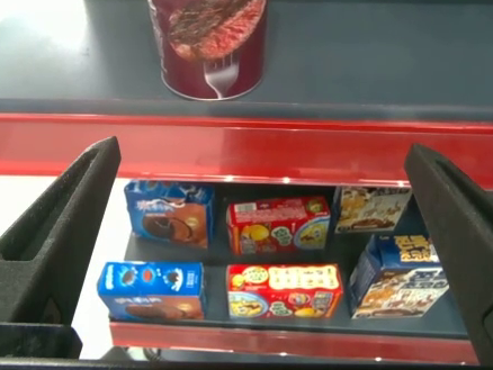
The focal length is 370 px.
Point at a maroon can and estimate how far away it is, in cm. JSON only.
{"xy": [206, 0], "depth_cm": 17.2}
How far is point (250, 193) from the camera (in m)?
0.55
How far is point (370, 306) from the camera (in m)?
0.46
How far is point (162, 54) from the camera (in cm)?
20.5
